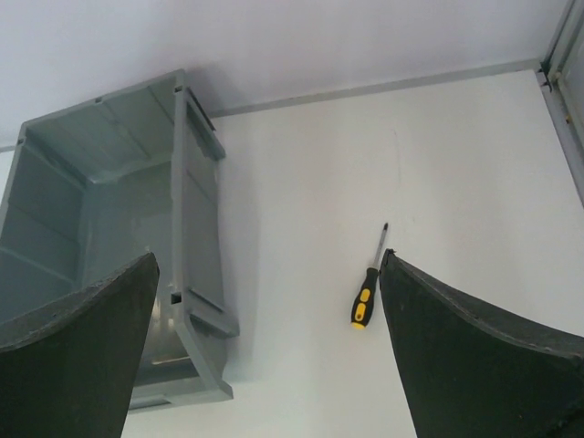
Input: How far does the spot at pixel (271,110) lie from the point of view of this shot, in cm? Format: JSON
Output: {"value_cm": 73.0}
Input: What is the direct line distance between the spot at pixel (330,387) and the spot at pixel (582,38), in cm? Format: JSON
Output: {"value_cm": 59.8}
Input: Where along the depth axis is the spot at pixel (330,387), counting from the camera, in cm? Format: JSON
Output: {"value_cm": 48.9}
Input: Estimate depth: the spot at pixel (382,191). Use cm. Format: JSON
Output: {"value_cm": 59.9}
Input: Please determine how far apart the spot at pixel (382,191) and the spot at pixel (271,110) are. Use cm. Format: JSON
Output: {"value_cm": 27.0}
